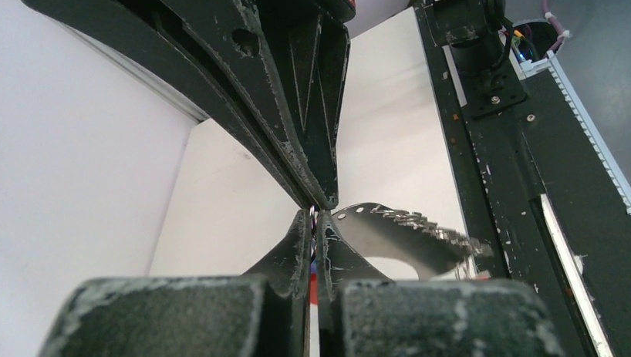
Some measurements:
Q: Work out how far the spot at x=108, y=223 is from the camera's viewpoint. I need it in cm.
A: 74.3 centimetres
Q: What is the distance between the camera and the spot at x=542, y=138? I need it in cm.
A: 39.7 centimetres
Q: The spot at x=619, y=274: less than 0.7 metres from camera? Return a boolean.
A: True
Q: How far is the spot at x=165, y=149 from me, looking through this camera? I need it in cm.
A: 92.5 centimetres
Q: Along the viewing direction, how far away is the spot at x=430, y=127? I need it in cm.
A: 50.9 centimetres
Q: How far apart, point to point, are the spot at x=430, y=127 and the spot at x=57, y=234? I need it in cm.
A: 72.9 centimetres
